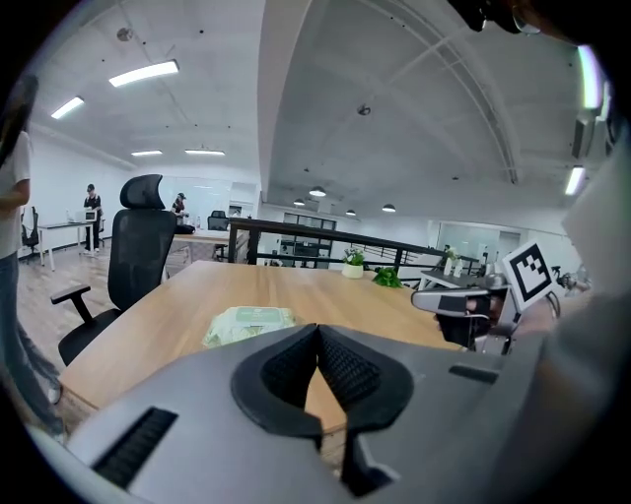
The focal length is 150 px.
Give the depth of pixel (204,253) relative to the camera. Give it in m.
roughly 2.371 m

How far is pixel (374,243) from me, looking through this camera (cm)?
roughly 126.5 cm

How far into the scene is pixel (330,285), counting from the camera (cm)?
roughly 68.8 cm

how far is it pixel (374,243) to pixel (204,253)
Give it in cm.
roughly 277.8 cm

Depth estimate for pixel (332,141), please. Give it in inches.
roughly 124.9 in

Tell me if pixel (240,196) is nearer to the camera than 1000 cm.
yes

